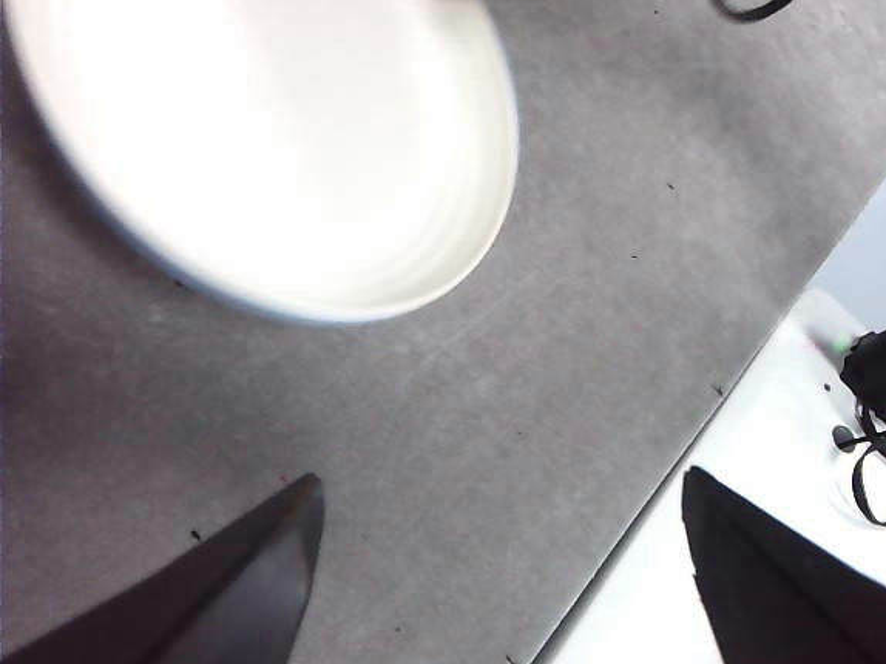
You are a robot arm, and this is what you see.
In its own frame, the gripper should go toward the white plate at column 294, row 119 by 3.5 inches left and 1.9 inches up.
The axial distance from the jaws to the white plate is 7.9 inches.
